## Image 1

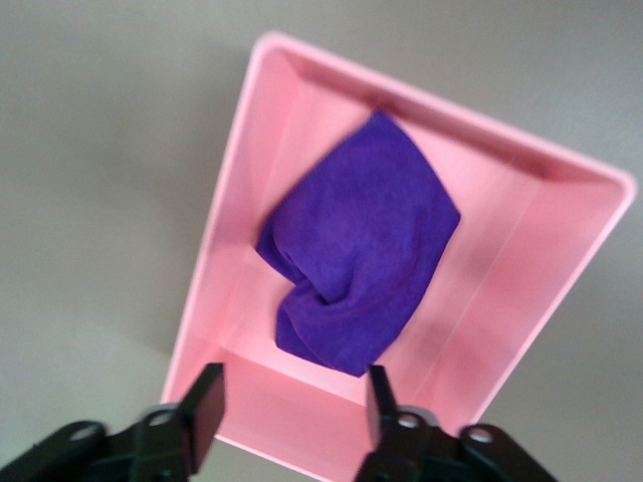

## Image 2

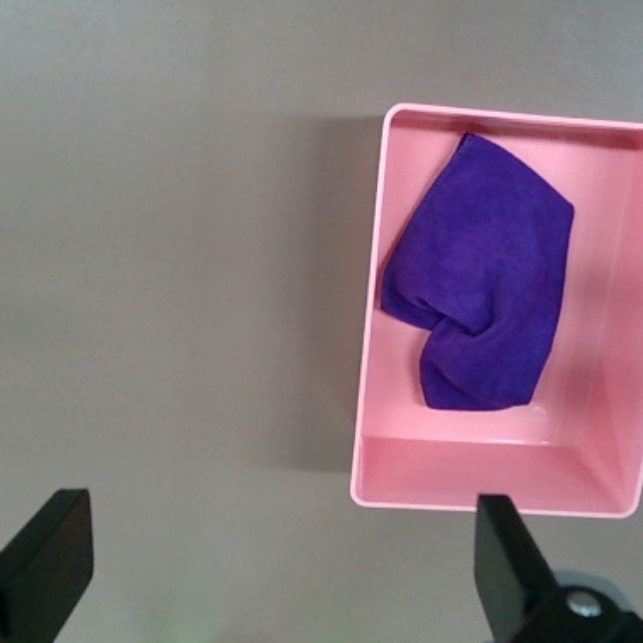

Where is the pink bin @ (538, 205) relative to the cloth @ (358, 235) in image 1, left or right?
Right.
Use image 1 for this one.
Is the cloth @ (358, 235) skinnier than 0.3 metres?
Yes.
